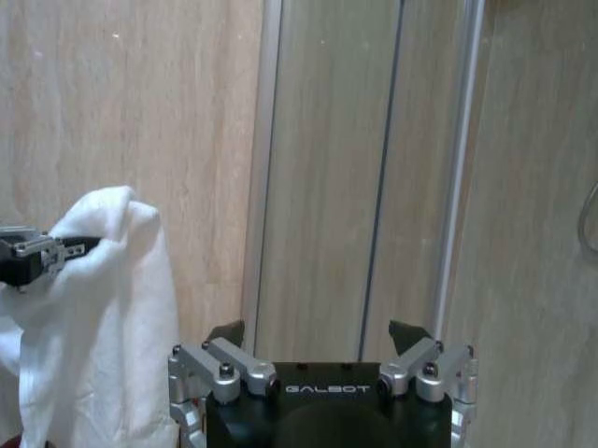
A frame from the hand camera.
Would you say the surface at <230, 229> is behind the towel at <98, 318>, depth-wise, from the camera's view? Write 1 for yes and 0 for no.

1

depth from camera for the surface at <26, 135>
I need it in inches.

20.5

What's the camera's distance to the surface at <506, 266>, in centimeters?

98.8

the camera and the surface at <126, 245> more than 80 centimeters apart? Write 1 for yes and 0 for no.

0

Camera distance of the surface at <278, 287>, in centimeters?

64.3

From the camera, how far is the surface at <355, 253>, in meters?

0.438

